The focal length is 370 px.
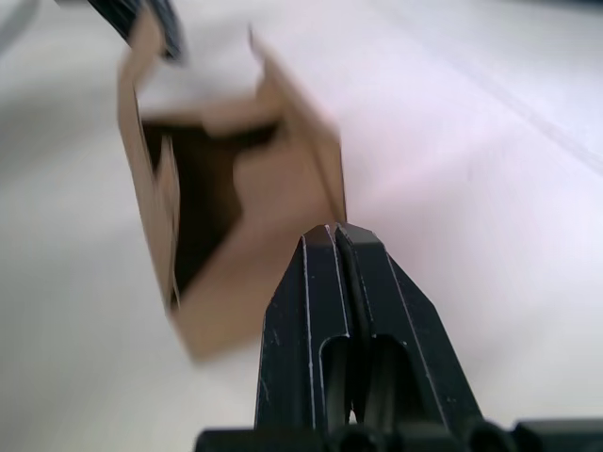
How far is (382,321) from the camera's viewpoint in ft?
0.20

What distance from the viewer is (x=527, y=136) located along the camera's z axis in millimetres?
250

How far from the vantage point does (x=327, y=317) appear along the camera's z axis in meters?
0.06

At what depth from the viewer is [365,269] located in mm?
70

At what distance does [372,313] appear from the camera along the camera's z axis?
0.06 meters

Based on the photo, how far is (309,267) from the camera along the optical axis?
2.80 inches

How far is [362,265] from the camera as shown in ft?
0.23

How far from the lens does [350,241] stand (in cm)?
7.8

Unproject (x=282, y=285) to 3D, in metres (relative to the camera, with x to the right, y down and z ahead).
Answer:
(-0.004, 0.012, 0.070)

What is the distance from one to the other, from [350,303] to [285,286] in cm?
1.2

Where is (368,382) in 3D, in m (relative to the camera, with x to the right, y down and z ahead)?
(0.012, 0.027, 0.063)

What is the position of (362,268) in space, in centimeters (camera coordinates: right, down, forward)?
(1.2, 0.9, 7.0)

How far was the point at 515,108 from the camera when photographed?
0.879 feet

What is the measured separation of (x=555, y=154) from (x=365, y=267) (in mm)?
236
